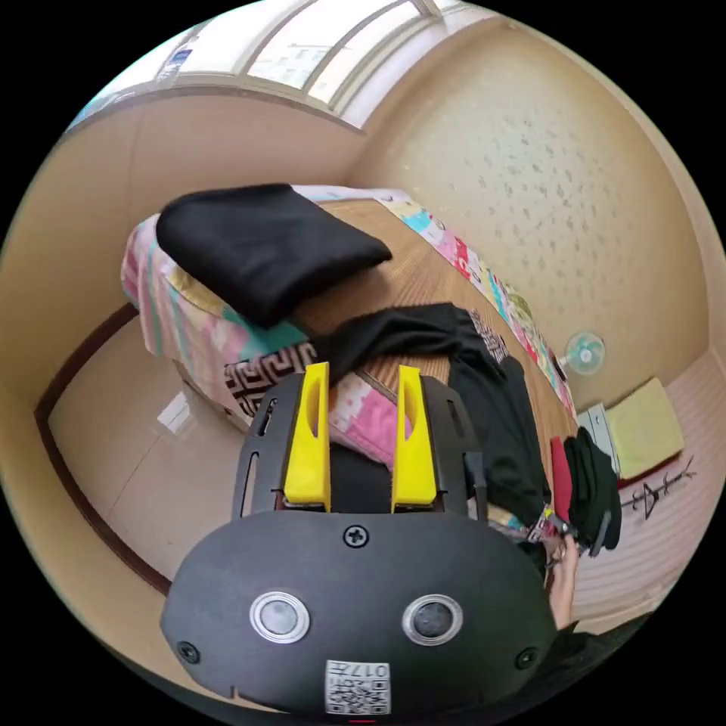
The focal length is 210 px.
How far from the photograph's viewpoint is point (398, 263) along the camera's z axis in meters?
0.574

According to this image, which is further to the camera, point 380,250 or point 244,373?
point 380,250

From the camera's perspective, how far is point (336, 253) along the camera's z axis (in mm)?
298

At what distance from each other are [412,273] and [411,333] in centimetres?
30.4

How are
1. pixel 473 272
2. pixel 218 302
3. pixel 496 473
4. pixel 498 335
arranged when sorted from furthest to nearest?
pixel 473 272 → pixel 498 335 → pixel 496 473 → pixel 218 302

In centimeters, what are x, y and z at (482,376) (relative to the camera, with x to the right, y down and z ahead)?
(28.4, 1.8, 48.4)

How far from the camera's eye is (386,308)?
0.430m

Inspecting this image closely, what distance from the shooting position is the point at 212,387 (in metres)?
0.358

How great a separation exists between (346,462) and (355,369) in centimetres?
13.5

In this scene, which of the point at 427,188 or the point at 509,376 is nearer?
the point at 509,376

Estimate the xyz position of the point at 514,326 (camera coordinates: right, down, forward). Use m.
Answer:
(0.883, -0.261, 1.084)

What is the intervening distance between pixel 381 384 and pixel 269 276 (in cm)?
21.7

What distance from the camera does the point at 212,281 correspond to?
0.701 ft

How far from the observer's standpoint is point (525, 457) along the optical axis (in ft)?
1.432

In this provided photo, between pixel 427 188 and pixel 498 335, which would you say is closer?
pixel 498 335

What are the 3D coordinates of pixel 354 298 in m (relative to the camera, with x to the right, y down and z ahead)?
(-0.026, -0.135, 0.389)

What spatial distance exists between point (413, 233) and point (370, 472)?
3.113 feet

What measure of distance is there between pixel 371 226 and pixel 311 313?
0.506 meters

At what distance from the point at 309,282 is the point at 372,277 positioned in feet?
0.804

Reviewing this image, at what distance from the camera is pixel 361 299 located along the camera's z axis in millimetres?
400

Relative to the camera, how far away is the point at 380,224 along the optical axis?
0.671 metres

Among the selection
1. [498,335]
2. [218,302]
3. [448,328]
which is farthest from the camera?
[498,335]

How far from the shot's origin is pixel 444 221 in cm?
135.7
